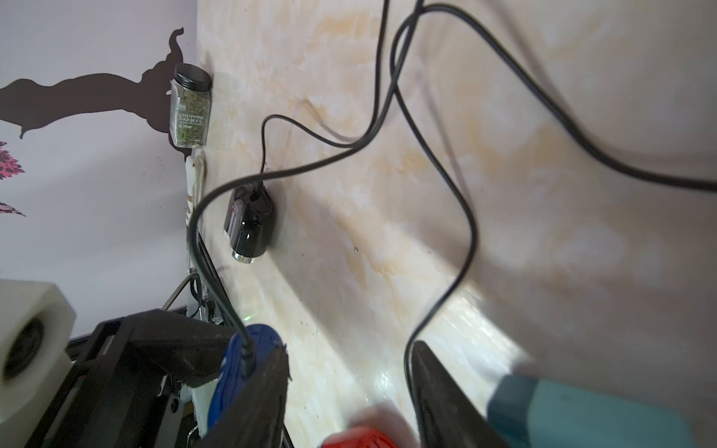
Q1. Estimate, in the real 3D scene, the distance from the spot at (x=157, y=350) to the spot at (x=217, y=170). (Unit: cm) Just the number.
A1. 27.6

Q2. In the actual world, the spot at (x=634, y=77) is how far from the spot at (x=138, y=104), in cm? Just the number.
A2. 60.5

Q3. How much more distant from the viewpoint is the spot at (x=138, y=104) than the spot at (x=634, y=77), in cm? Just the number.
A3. 37.3

